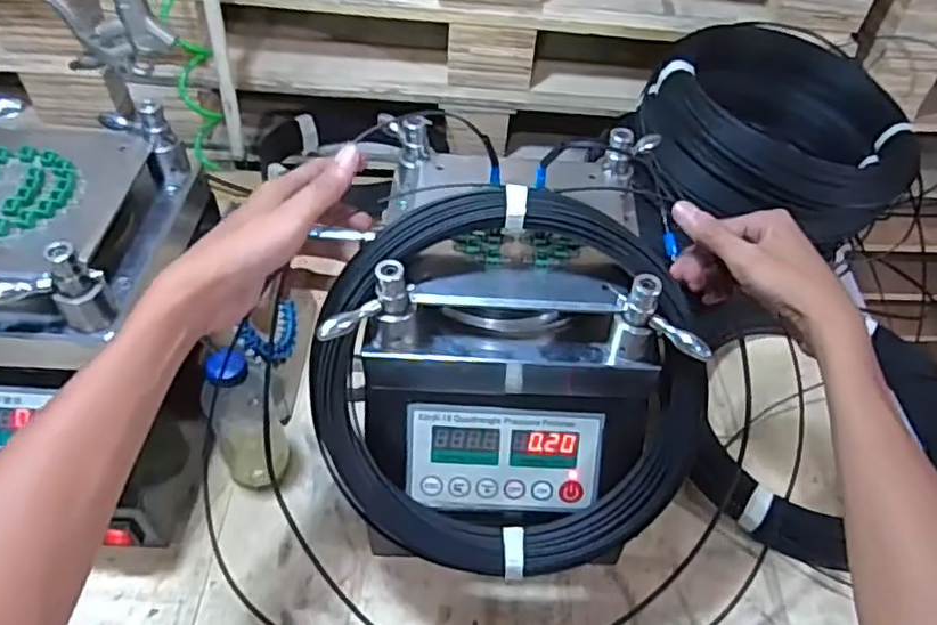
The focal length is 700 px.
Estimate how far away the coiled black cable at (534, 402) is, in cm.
51.0
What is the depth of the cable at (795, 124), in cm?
83.4
